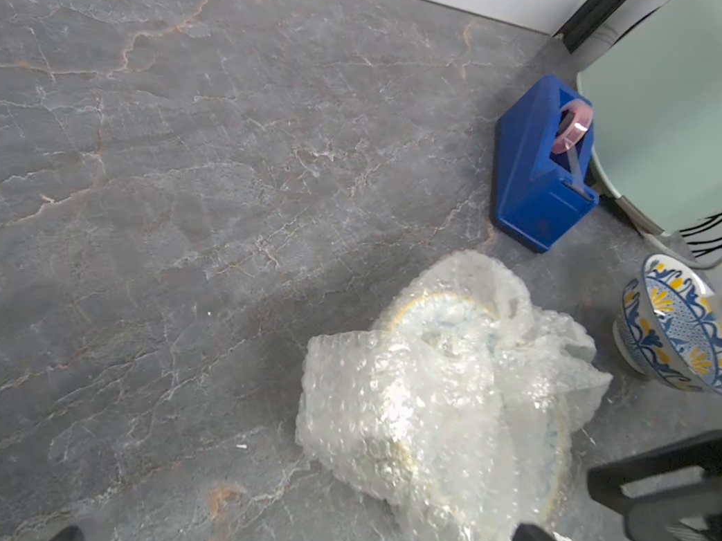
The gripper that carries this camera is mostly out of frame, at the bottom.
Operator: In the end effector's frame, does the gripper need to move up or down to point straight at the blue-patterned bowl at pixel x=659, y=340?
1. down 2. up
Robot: 1.
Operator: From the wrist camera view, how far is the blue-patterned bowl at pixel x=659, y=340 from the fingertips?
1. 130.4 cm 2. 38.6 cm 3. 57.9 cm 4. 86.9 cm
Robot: 2.
